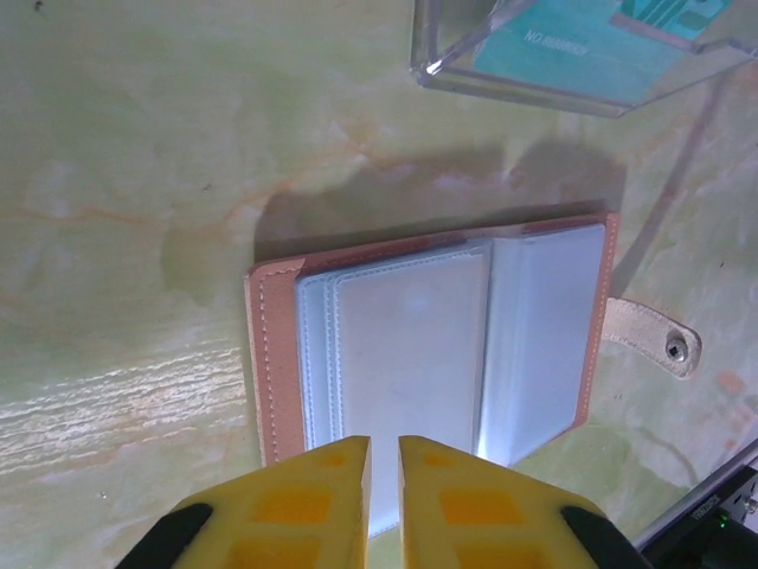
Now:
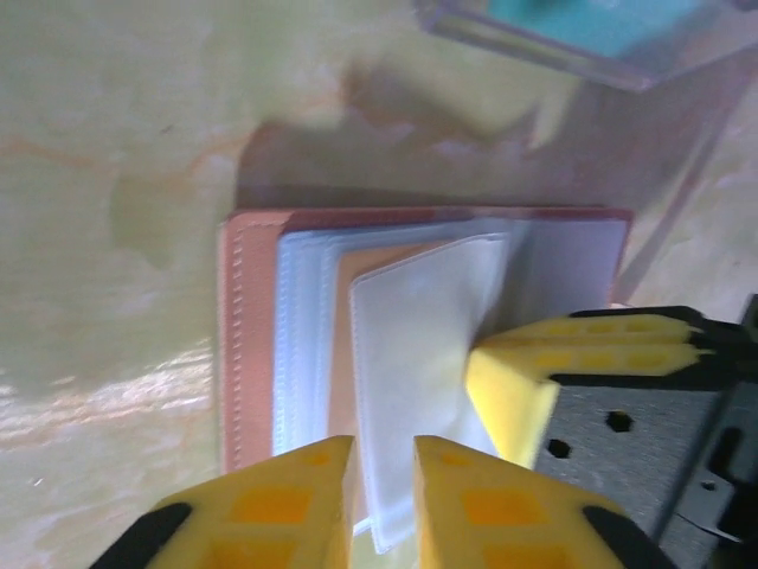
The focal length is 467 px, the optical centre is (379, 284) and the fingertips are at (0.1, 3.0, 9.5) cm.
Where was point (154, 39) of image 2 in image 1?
[195, 114]
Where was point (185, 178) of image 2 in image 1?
[222, 227]
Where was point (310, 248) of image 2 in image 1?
[323, 287]
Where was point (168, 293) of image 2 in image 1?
[211, 326]
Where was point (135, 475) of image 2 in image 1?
[184, 488]
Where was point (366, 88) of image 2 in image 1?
[372, 137]
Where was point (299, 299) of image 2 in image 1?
[316, 332]
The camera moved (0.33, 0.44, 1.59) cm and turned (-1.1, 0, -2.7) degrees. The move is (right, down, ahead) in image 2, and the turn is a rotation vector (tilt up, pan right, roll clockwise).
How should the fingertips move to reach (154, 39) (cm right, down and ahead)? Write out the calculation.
In image 1: (195, 114)
Lens distortion: small
Corrected for the turn = (195, 114) rotated by (1.1, 0, 2.7) degrees = (202, 95)
Disparity in y = 95 − 39 = 56 px
Pixels from centre = 95 − 284 = -189 px
Depth = (focal length × move down − pixels from centre × move ahead) / disparity = (467 × 0.44 − (-189) × 1.59) / 56 = (205.48 − (-300.51)) / 56 = 505.99 / 56 = 9.0 cm
Right of the camera = (x − centre x) × depth / focal length = (154 − 379) × 9.0 / 467 = -4.3 cm
Down from the camera = (y − centre y) × depth / focal length = (39 − 284) × 9.0 / 467 = -4.7 cm
From the fingertips = (right, down, depth) − fingertips = (-4.3, -4.7, 9.0) − (0.1, 3.0, 9.5) = (-4.4, -7.7, -0.5) cm
Would the fingertips close on that exact spot? no
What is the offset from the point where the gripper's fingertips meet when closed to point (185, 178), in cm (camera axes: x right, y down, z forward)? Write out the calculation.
In image 1: (222, 227)
Lens distortion: small
Corrected for the turn = (222, 227) rotated by (1.1, 0, 2.7) degrees = (225, 211)
Disparity in x = 225 − 185 = 40 px
Pixels from centre = 225 − 379 = -154 px
Depth = (focal length × move right − pixels from centre × move ahead) / disparity = (467 × 0.33 − (-154) × 1.59) / 40 = (154.11 − (-244.86)) / 40 = 398.97 / 40 = 10.0 cm
Right of the camera = (x − centre x) × depth / focal length = (185 − 379) × 10.0 / 467 = -4.2 cm
Down from the camera = (y − centre y) × depth / focal length = (178 − 284) × 10.0 / 467 = -2.3 cm
From the fingertips = (right, down, depth) − fingertips = (-4.2, -2.3, 10.0) − (0.1, 3.0, 9.5) = (-4.3, -5.3, 0.5) cm
Would the fingertips close on that exact spot? no
